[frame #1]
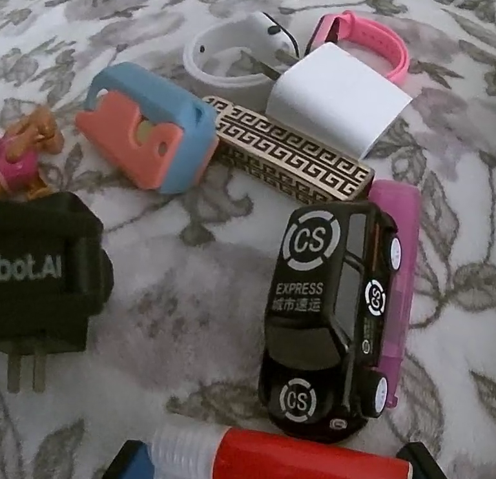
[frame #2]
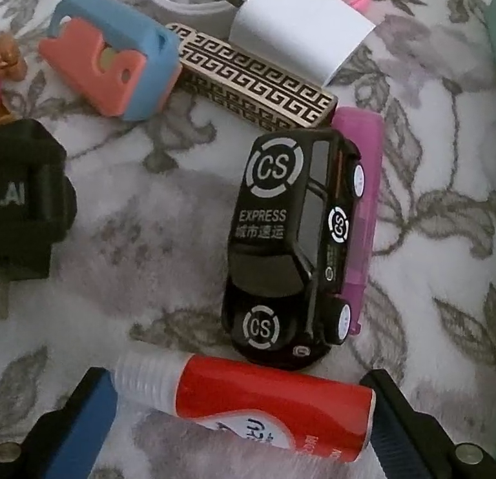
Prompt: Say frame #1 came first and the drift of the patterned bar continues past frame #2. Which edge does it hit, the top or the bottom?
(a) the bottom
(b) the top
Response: b

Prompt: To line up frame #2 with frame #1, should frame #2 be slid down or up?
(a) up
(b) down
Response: b

